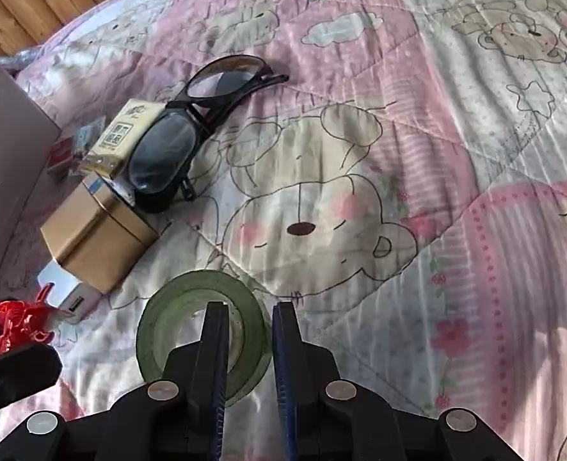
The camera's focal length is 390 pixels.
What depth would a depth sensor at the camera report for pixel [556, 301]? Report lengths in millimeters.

Around 137 millimeters

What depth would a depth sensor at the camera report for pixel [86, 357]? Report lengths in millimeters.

Around 203 millimeters

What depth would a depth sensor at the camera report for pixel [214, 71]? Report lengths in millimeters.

Around 292 millimeters

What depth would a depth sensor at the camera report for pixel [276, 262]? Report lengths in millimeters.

Around 196 millimeters

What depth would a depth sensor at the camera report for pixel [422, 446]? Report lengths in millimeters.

Around 70 millimeters

